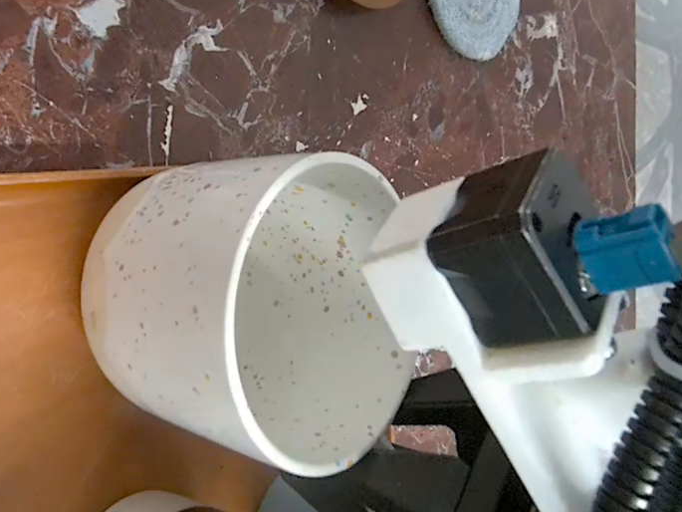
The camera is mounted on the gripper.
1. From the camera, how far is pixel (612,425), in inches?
6.5 in.
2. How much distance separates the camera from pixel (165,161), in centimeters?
26.8 cm.
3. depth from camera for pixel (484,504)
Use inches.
7.6 in.
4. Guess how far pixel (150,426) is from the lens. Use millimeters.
268 mm.
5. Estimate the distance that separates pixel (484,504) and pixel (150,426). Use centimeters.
13.7 cm.
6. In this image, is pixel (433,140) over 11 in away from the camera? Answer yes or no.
Yes.
